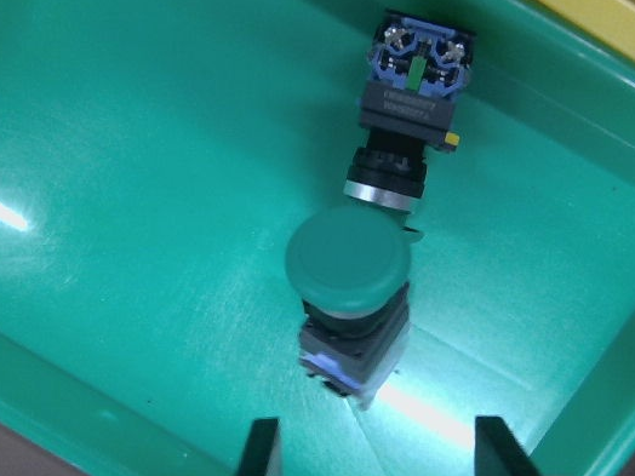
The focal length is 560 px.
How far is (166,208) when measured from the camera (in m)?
0.25

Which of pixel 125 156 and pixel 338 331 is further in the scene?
pixel 125 156

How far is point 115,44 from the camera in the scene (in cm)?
23.7

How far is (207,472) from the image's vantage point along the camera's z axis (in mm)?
259

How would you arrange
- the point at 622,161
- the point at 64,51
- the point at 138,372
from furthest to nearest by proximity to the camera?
the point at 138,372, the point at 64,51, the point at 622,161

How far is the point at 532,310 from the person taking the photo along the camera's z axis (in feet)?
0.76

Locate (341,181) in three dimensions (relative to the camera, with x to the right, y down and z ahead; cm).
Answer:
(1.0, -2.4, 23.3)

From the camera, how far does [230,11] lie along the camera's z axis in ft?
0.74

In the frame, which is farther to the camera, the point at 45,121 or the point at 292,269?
the point at 45,121

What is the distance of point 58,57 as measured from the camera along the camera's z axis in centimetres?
24.1

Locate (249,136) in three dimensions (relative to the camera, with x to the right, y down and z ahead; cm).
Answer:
(-2.8, -4.2, 23.5)

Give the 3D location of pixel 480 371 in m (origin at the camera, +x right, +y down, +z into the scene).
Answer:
(0.070, 0.057, 0.239)

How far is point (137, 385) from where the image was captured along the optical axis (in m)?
0.26

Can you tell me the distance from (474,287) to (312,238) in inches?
3.50

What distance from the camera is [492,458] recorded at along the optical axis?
136mm

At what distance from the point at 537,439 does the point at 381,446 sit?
68 millimetres

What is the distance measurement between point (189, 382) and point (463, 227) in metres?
0.14

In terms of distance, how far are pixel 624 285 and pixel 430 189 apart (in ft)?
0.29

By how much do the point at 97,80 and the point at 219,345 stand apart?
126 mm

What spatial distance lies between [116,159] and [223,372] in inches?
4.15

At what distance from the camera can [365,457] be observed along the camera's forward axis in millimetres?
253

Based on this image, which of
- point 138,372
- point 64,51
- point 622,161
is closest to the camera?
point 622,161
